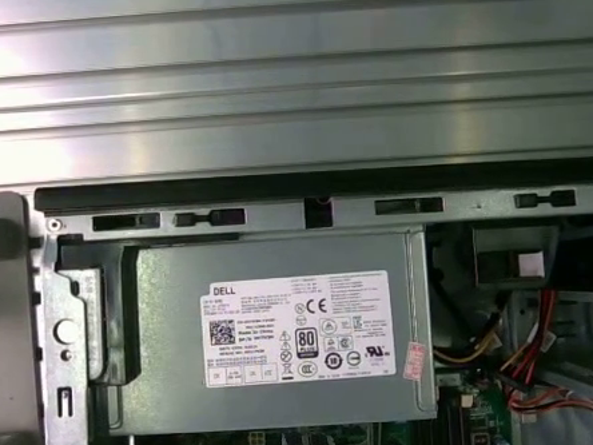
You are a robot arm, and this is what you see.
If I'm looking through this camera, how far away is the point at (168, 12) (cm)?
Roughly 38.4 cm.
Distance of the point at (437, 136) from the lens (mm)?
388 mm, roughly.
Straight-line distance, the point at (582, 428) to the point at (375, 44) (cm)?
roughly 30.7 cm
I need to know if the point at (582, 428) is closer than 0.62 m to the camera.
yes
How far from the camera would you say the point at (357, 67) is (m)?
It's 0.389 m away.
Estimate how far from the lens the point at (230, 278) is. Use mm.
The camera is 214 mm from the point at (230, 278).
